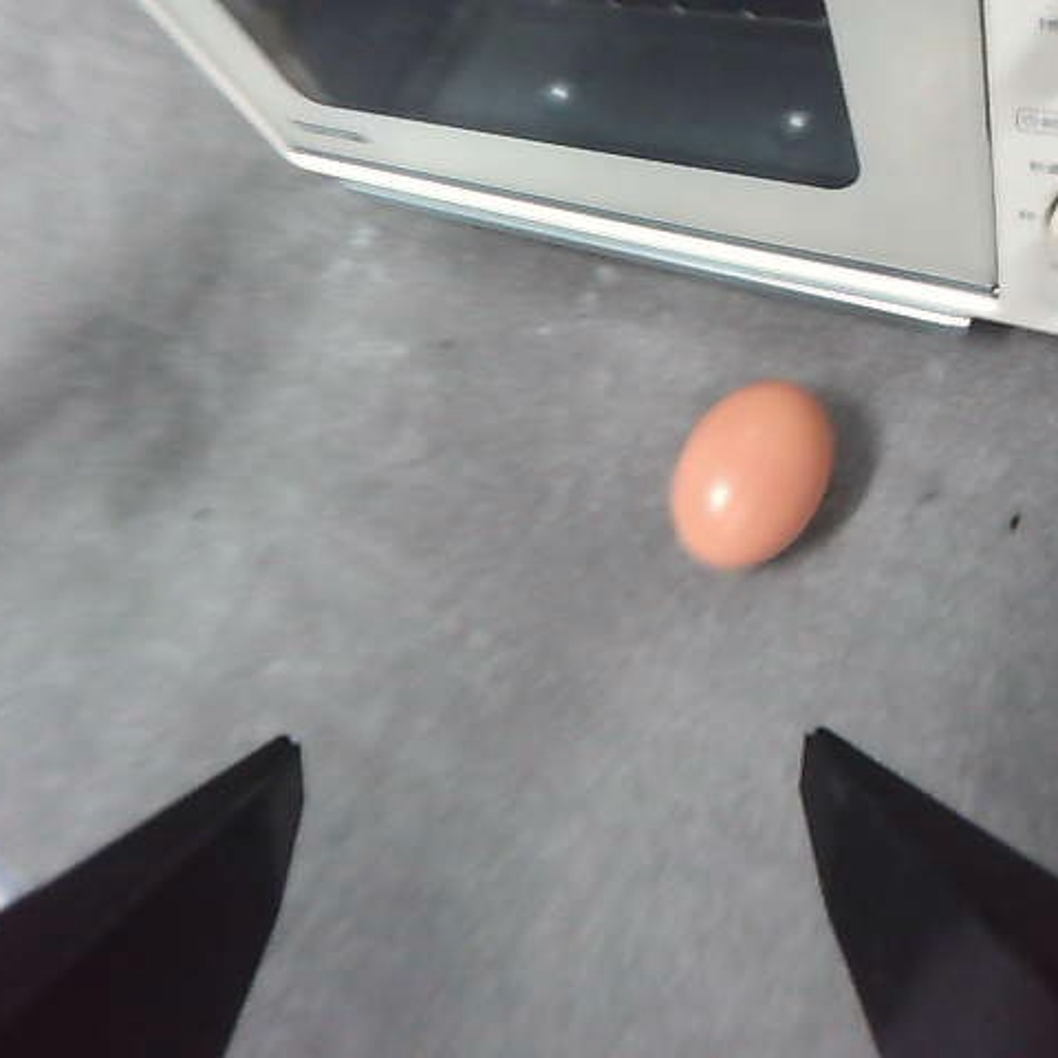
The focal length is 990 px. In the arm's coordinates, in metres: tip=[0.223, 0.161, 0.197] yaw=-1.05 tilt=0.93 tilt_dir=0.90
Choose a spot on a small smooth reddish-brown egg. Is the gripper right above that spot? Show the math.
Small smooth reddish-brown egg: pixel (752, 472)
Going straight down, the gripper lands at: (834, 911)
Gap right in the image ≈ -0.001 m
Gap up in the image ≈ 0.113 m
Image right, in the arm's axes = (cos(yaw), sin(yaw)) = (cos(-1.05), sin(-1.05)) = (0.498, -0.867)
Image up, in the arm's axes = (-sin(yaw), cos(yaw)) = (0.867, 0.498)
Move = gap right * image right + gap up * image up = -0.001 * (0.498, -0.867) + 0.113 * (0.867, 0.498) = (0.097, 0.057) m
New position = tip + move = (0.223, 0.161) + (0.097, 0.057) = (0.320, 0.218) m
Length of the move = sqrt(0.097^2 + 0.057^2) = 0.113 m
Lined up (within 0.02 m)? 0.113 >= 0.02, so no
